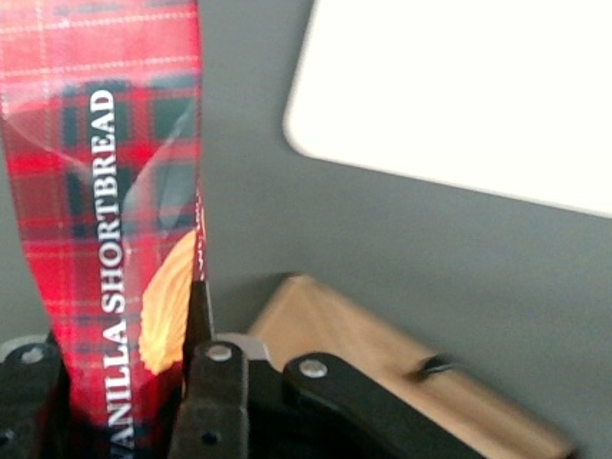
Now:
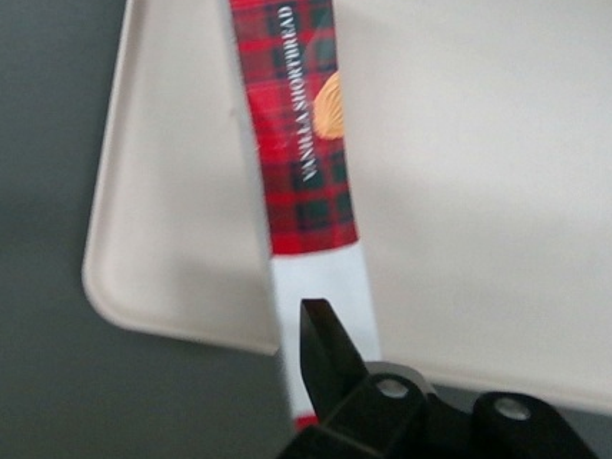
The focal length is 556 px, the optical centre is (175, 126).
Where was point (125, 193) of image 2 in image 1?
[314, 69]
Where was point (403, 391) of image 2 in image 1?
on the gripper
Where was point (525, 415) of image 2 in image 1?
on the gripper
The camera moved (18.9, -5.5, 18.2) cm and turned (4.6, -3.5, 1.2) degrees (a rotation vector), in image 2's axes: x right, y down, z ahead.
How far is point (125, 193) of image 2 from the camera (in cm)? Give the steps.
Same point in image 1: (314, 69)
Lens distortion: small
Corrected for the turn = (314, 69) rotated by (-4.6, 3.5, -1.2) degrees = (349, 110)
Disparity in x = 349 - 125 = 224 px
Pixels from centre = 349 - 175 = 174 px
Depth = (focal length · move right - pixels from centre · move ahead) / disparity = (556 · 18.9 - 174 · 18.2) / 224 = (10508.4 - 3166.8) / 224 = 7341.6 / 224 = 32.8 cm
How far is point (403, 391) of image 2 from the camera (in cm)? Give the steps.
Same point in image 1: it moves with the camera, so can't triangulate
Estimated depth ≈ 10.0 cm
